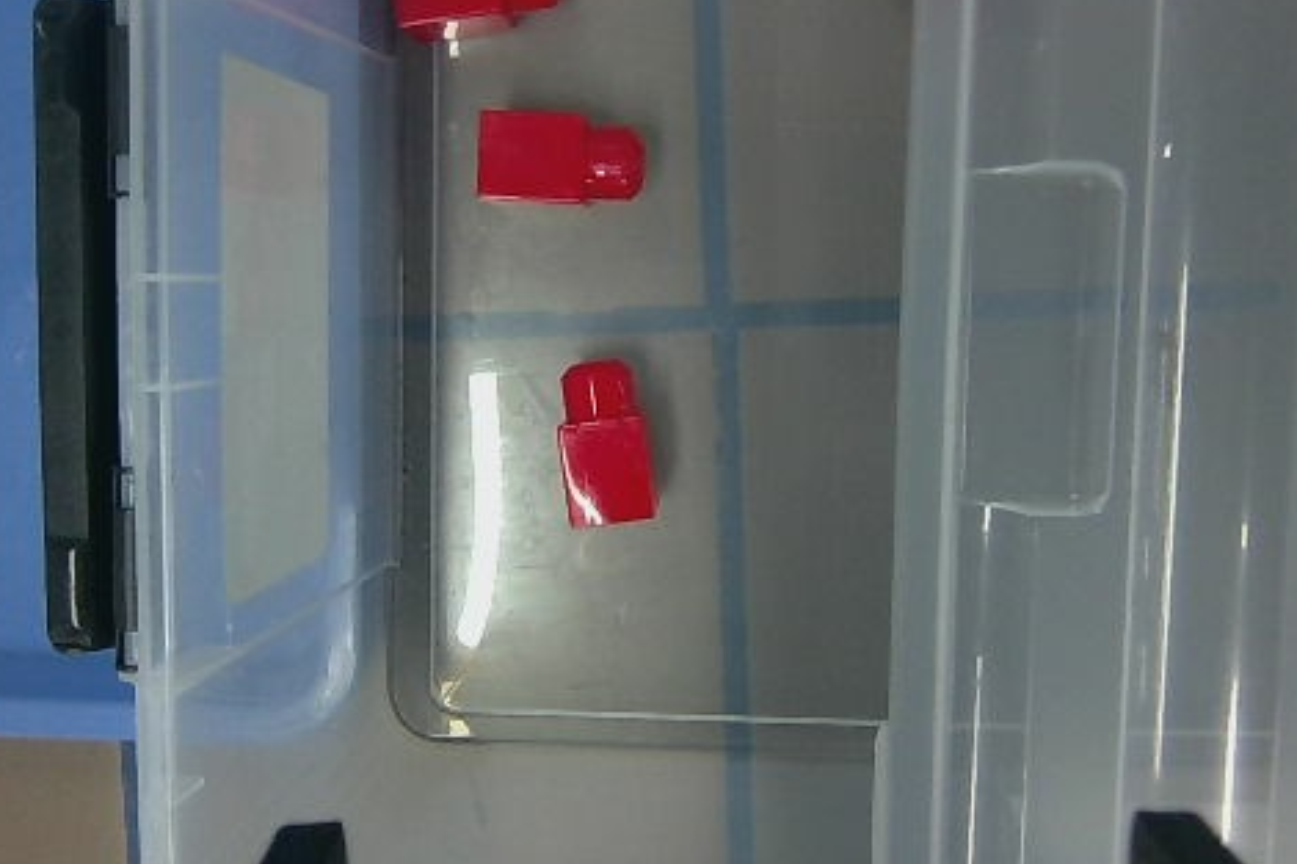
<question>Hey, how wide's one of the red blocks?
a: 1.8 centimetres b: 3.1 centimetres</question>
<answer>b</answer>
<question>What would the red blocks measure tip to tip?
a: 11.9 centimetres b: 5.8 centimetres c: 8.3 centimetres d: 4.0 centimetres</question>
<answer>b</answer>
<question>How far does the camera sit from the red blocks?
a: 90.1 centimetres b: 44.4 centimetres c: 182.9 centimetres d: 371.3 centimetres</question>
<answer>b</answer>
